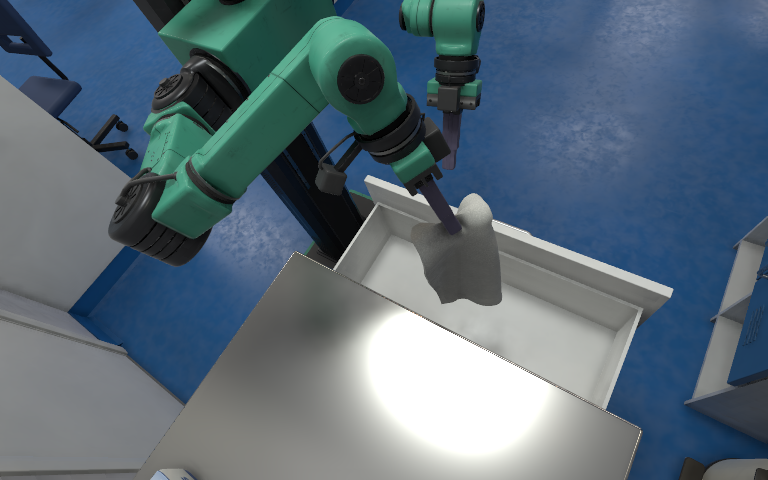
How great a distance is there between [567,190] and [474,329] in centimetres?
107.6

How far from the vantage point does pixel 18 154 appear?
1.526m

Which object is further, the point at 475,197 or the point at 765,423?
the point at 765,423

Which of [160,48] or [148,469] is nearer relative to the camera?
[148,469]

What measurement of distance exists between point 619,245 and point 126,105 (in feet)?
9.880

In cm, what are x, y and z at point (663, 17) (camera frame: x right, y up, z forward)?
(138.8, 110.5, 204.4)

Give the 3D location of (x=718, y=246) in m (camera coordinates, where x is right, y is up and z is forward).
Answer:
(1.204, -0.023, 1.482)

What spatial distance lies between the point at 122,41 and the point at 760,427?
418.6cm

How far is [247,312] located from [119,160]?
1.459m

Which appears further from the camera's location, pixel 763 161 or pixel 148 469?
pixel 763 161

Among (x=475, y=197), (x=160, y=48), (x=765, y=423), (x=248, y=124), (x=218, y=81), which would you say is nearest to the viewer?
(x=248, y=124)

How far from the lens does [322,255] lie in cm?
154.8

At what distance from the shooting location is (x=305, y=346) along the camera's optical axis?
0.698 metres

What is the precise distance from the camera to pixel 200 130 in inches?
23.42

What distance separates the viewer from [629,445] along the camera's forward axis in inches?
20.99

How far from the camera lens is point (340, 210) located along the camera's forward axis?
4.541 ft

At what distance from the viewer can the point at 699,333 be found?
1367 mm

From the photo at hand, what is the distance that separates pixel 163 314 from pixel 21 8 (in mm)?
4034

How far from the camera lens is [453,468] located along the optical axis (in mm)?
566

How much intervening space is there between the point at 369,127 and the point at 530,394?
44.5cm

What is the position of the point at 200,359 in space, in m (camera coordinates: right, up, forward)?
(-0.776, -0.505, 1.741)

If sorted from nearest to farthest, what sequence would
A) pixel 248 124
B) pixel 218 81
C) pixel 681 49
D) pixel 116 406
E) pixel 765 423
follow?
1. pixel 248 124
2. pixel 218 81
3. pixel 765 423
4. pixel 116 406
5. pixel 681 49

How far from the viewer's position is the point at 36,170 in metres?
1.592
